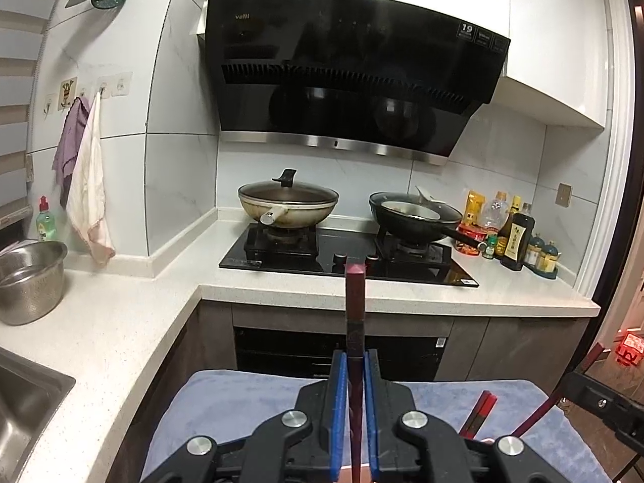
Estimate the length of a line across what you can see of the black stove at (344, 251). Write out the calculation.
Real size ≈ 71.3 cm
Opposite edges: (234, 243), (453, 260)
Size in the image = √((453 − 234)² + (260 − 243)²) = 220 px
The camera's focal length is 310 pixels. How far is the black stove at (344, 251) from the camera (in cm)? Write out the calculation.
Distance = focal length × real size ÷ size in the image = 310 × 71.3 ÷ 220 = 100.5 cm
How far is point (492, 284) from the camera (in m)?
0.945
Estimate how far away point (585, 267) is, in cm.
96.7
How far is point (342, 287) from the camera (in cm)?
77.8
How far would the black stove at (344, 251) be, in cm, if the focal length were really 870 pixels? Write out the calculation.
Distance = focal length × real size ÷ size in the image = 870 × 71.3 ÷ 220 = 282.0 cm
